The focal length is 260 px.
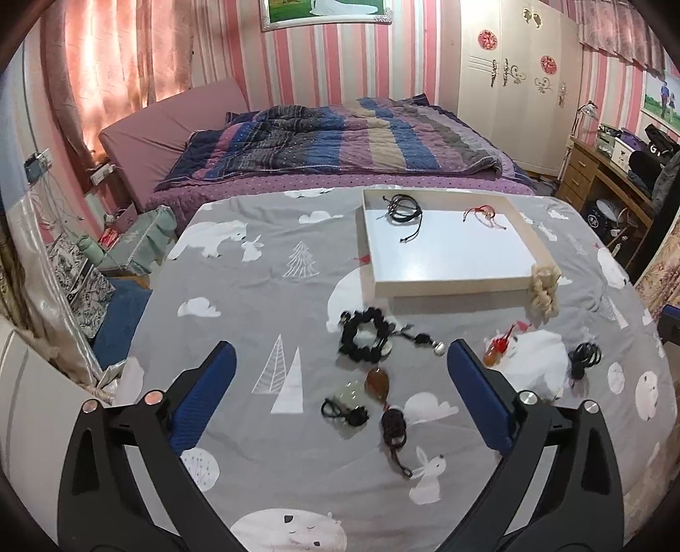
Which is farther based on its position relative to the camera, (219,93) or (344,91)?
(344,91)

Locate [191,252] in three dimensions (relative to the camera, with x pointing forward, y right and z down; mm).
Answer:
(431, -273, -34)

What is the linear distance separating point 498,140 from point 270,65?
252.6 cm

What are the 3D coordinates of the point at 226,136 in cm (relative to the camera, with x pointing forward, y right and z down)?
(142.8, -72.8, -87.2)

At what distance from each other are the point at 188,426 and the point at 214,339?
274 mm

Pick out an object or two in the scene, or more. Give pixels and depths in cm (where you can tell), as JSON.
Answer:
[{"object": "black bead bracelet", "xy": [366, 336]}, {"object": "cream scrunchie", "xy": [544, 289], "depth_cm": 32.2}, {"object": "brown pendant", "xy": [378, 382], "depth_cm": 26.4}, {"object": "white tray", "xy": [451, 285], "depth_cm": 33.1}, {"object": "black cord bracelet", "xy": [404, 210]}, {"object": "black hair tie", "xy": [587, 359]}]

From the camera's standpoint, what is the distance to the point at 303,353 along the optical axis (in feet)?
0.978

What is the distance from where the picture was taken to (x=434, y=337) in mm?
304

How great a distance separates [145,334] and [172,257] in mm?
170

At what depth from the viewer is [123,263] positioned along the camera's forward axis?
87.5 cm

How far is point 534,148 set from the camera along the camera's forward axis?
205.2 cm

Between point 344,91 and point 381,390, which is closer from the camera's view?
point 381,390

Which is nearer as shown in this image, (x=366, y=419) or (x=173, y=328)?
(x=366, y=419)

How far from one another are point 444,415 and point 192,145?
1882 millimetres

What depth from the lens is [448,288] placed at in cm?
33.5

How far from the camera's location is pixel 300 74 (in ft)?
7.284

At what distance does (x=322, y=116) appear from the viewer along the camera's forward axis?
160.9 centimetres

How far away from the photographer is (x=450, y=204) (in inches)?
19.20
